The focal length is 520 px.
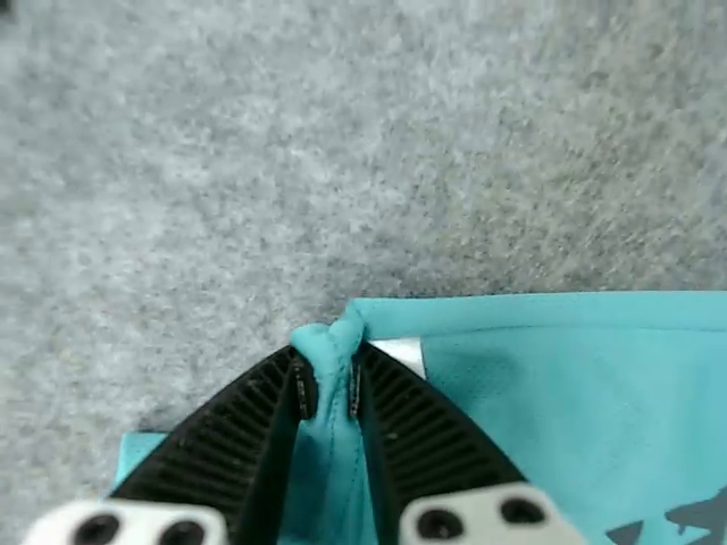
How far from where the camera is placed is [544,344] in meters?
0.129

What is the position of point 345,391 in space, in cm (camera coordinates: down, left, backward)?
(3.0, 0.1, -12.3)

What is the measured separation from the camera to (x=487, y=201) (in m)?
0.126

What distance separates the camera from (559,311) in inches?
5.07

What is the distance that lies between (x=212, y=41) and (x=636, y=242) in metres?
0.111

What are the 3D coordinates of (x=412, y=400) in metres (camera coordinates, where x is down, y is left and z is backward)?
(0.027, -0.013, -0.104)

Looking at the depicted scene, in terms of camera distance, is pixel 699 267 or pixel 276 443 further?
pixel 699 267

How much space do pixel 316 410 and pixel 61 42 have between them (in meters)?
0.098

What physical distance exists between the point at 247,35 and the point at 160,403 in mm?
91

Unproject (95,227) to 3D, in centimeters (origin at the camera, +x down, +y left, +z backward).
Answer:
(-0.9, 5.9, -12.1)

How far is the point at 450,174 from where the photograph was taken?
0.123 metres

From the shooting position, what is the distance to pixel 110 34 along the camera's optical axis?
111 mm

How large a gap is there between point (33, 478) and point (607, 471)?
14.8 centimetres

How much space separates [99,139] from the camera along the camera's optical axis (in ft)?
0.380

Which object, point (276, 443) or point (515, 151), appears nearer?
point (276, 443)

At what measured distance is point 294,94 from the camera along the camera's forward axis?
0.116 metres

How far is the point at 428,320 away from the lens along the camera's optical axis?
5.00 inches

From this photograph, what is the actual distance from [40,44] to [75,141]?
0.021 meters

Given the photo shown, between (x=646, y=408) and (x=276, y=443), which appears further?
(x=646, y=408)

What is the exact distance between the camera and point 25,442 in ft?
0.433

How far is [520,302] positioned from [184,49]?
0.320 ft
